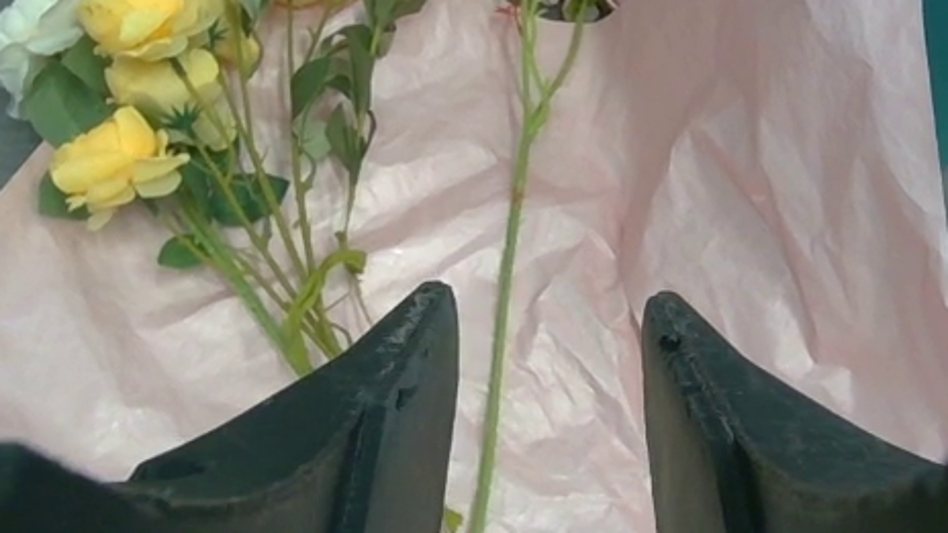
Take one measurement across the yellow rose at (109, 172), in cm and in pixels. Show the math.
True size ≈ 5.2 cm
Edges: (67, 200), (167, 136)
Apparent size = sqrt((167 - 67)^2 + (200 - 136)^2) = 119 px
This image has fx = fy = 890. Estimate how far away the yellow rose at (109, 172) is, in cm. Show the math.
Depth = focal length * true size / apparent size = 890 * 5.2 / 119 = 38.9 cm
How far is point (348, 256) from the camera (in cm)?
42.3
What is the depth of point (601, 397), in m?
0.454
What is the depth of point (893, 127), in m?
0.352
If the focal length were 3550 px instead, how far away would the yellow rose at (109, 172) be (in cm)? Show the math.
Depth = focal length * true size / apparent size = 3550 * 5.2 / 119 = 155.1 cm
